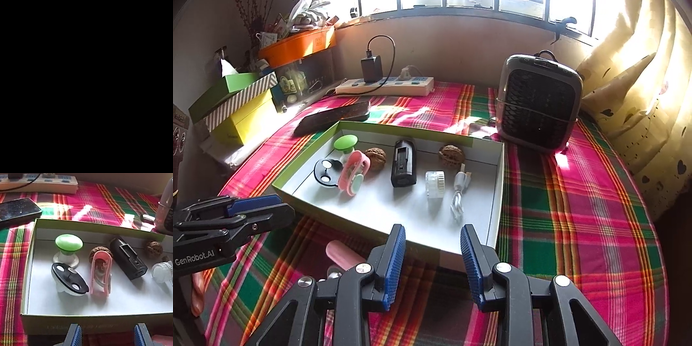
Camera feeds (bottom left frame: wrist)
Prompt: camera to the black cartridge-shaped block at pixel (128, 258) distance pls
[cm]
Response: Depth: 23.2 centimetres.

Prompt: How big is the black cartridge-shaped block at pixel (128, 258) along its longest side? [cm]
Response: Probably 6.5 centimetres.

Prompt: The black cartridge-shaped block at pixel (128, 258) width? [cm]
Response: Just about 2.9 centimetres.

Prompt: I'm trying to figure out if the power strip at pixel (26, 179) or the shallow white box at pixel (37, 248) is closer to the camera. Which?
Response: It's the shallow white box.

